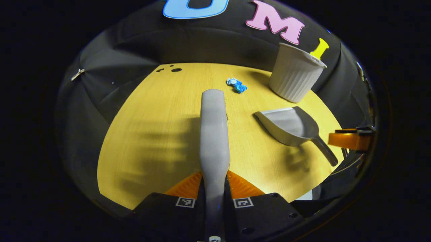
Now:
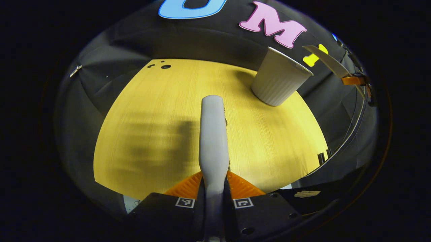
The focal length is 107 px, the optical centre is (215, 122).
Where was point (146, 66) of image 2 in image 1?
[155, 71]
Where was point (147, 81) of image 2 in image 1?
[156, 82]
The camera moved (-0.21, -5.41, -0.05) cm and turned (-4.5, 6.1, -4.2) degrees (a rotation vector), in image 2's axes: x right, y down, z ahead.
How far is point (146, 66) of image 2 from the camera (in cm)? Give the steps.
In image 1: (155, 71)
Lens distortion: too large to triangulate
Estimated depth ≈ 40.8 cm
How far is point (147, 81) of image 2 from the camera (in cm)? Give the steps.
In image 1: (156, 82)
Lens distortion: too large to triangulate
Estimated depth ≈ 34.0 cm
